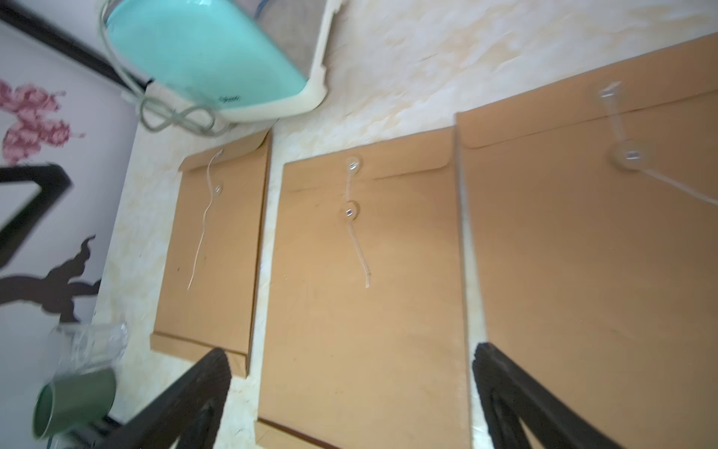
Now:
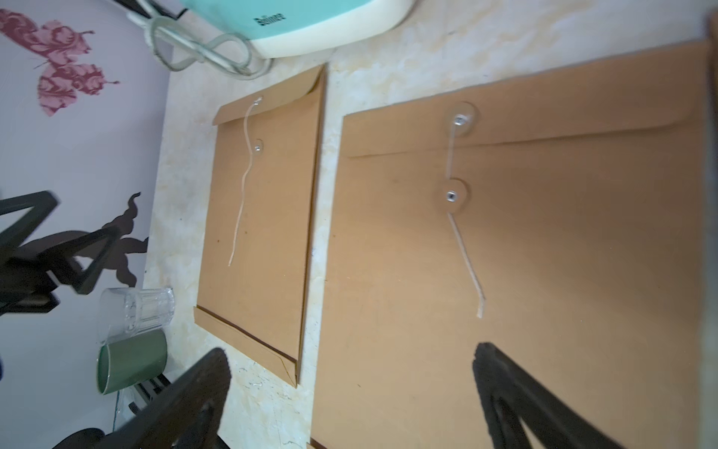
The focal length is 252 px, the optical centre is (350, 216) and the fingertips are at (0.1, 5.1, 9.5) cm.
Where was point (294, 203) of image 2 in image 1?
[246, 229]
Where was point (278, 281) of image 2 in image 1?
[232, 292]
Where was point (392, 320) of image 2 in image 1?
[317, 303]
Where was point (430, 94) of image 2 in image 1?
[338, 150]
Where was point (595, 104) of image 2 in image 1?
[415, 156]
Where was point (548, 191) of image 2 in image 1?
[396, 205]
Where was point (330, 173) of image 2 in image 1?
[274, 204]
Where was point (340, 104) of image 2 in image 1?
[282, 156]
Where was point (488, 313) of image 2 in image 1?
[373, 284]
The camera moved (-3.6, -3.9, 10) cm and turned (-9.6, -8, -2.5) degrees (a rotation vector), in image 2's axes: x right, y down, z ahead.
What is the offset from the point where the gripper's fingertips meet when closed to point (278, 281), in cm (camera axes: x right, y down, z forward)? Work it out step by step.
Same point in image 1: (232, 292)
Lens distortion: small
Without the rotation = (232, 292) rotated by (9.6, 8, 2.5) degrees = (274, 241)
Disparity in y = 241 - 281 = -40 px
Pixels from centre = 241 - 216 = 25 px
Depth = (focal length * move down - pixels from centre * move ahead) / disparity = (252 * (-3.9) - 25 * 10) / (-40) = (-982.8 - 250) / (-40) = -1232.8 / (-40) = 30.8 cm
Right of the camera ~ -8.8 cm
Down from the camera ~ 7.4 cm
From the fingertips = (right, down, depth) - fingertips = (-8.8, 7.4, 30.8) - (0.1, 5.1, 9.5) = (-8.9, 2.3, 21.3) cm
Is that point where the fingertips would close? no
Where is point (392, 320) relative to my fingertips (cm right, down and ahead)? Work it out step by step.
Same point in image 1: (317, 303)
Lens distortion: small
Without the rotation = (317, 303) rotated by (9.6, 8, 2.5) degrees = (350, 257)
Disparity in y = 257 - 320 = -63 px
Pixels from centre = 257 - 216 = 41 px
Depth = (focal length * move down - pixels from centre * move ahead) / disparity = (252 * (-3.9) - 41 * 10) / (-63) = (-982.8 - 410) / (-63) = -1392.8 / (-63) = 22.1 cm
Right of the camera ~ 3.8 cm
Down from the camera ~ 8.5 cm
From the fingertips = (right, down, depth) - fingertips = (3.8, 8.5, 22.1) - (0.1, 5.1, 9.5) = (3.7, 3.4, 12.6) cm
Is that point where the fingertips would close? no
